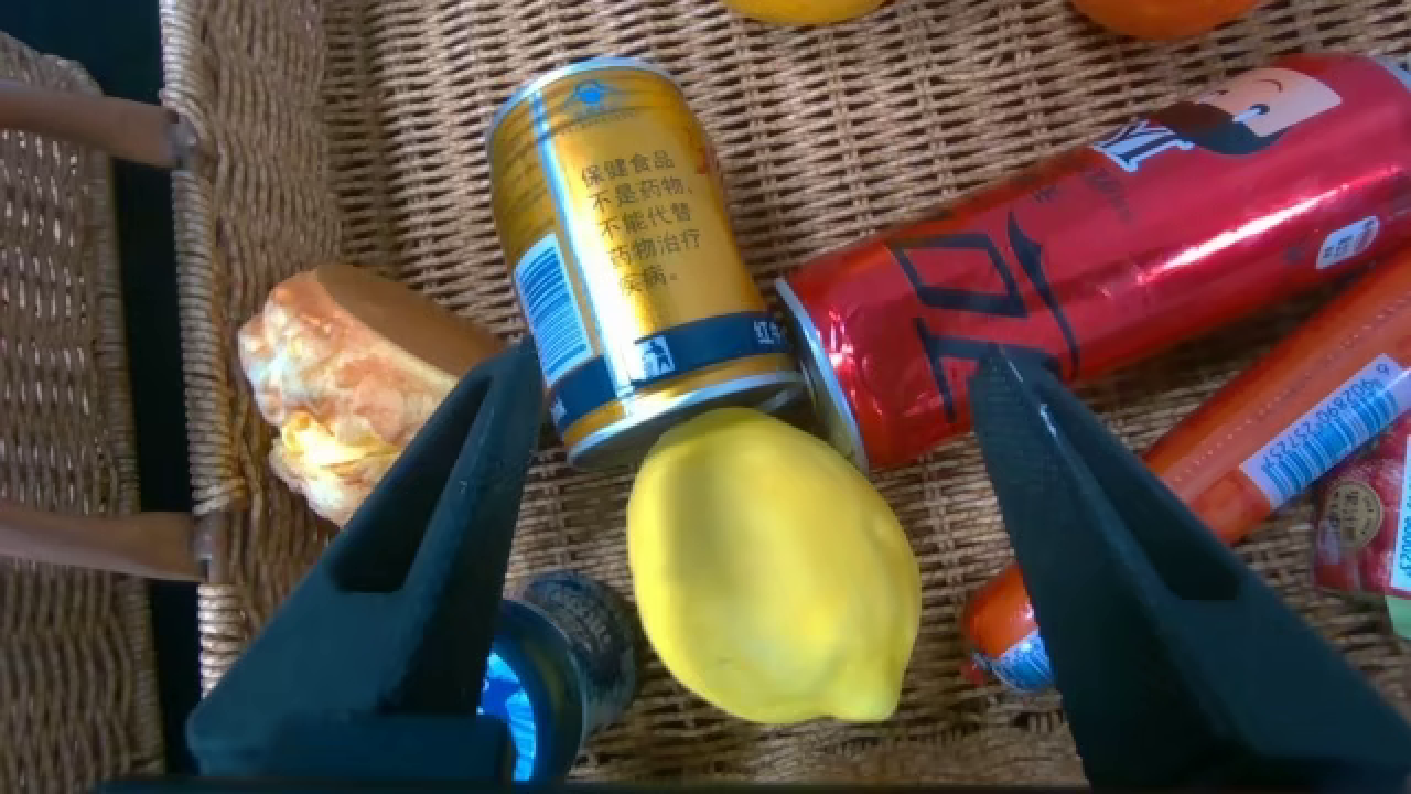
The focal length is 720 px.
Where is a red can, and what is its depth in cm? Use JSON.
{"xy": [1081, 243], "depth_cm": 17.0}
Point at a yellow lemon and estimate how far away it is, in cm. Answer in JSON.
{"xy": [772, 563], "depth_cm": 14.4}
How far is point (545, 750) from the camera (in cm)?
14.2
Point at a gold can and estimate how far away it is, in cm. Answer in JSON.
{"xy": [629, 243], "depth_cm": 17.6}
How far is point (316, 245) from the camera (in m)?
0.23
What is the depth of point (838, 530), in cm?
14.6
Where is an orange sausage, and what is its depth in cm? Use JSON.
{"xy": [1301, 420], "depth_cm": 17.1}
